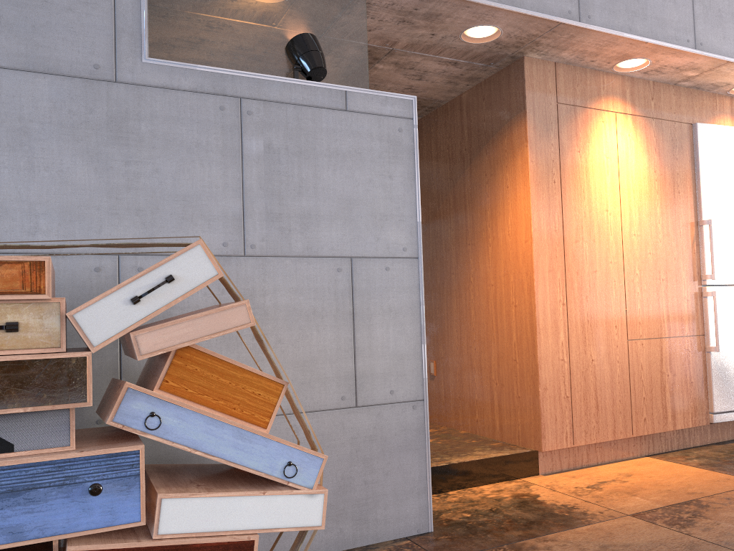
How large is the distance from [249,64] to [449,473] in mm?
2498

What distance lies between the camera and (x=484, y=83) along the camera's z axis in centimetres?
453

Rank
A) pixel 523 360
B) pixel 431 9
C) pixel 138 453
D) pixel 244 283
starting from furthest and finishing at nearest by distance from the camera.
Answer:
pixel 523 360 → pixel 431 9 → pixel 244 283 → pixel 138 453

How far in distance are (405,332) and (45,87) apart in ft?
5.98

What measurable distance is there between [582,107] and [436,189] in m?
1.30

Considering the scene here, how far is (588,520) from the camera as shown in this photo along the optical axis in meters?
3.15

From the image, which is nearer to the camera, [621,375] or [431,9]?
[431,9]

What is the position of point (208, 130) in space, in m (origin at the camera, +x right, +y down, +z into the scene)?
(-0.79, -0.68, 2.70)

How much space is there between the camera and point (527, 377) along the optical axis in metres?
4.14

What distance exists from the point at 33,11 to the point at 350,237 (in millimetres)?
1533

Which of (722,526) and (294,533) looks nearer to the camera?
(294,533)

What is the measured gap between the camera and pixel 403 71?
14.2 feet

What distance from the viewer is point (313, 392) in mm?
2849

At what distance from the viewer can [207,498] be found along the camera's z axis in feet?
6.27

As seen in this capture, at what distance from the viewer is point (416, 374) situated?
10.1ft

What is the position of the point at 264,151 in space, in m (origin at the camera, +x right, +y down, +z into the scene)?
(-0.58, -0.61, 2.81)

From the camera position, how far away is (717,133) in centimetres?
489

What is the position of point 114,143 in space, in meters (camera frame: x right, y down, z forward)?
(-1.12, -0.58, 2.53)

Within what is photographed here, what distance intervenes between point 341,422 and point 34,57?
6.36 feet

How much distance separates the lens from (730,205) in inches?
193

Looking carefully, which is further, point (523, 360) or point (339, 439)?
point (523, 360)

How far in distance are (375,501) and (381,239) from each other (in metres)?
1.23

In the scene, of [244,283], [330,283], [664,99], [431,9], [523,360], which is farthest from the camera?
[664,99]
